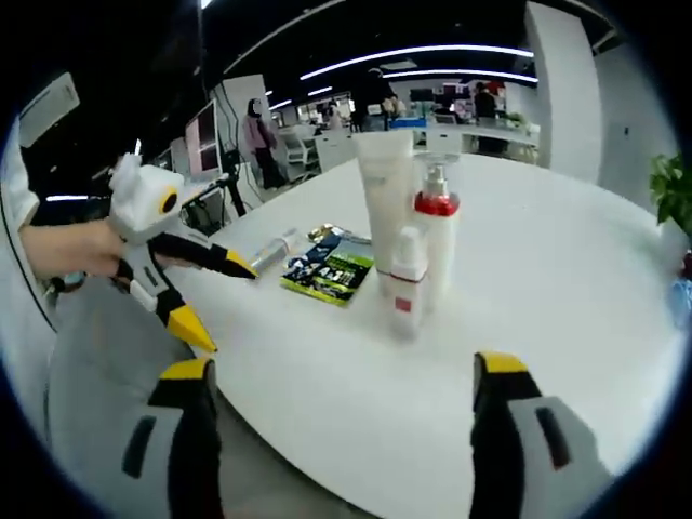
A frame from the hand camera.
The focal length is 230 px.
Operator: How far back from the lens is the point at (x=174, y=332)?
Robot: Around 14.5 cm
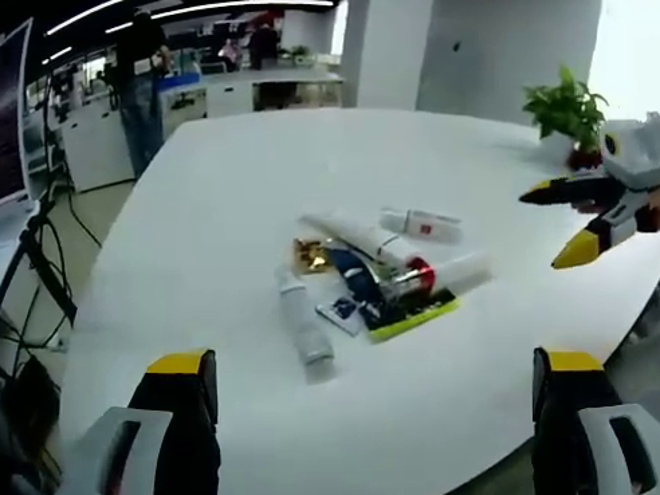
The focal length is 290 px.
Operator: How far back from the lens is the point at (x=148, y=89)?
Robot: Around 156.2 cm
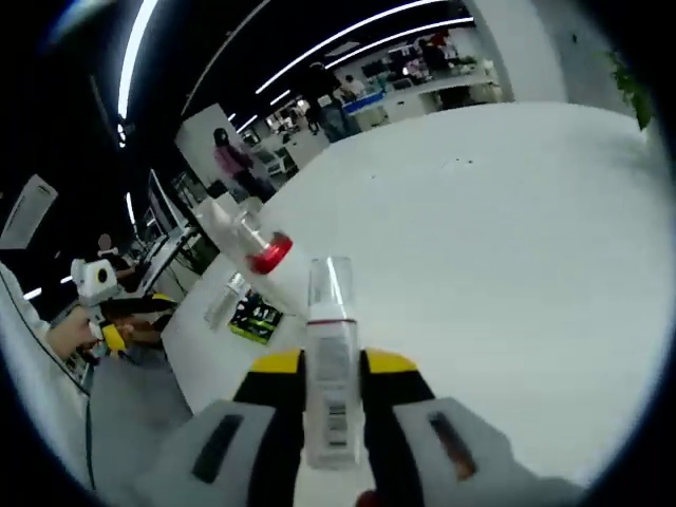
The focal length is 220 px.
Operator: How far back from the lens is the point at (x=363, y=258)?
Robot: Around 30.6 cm
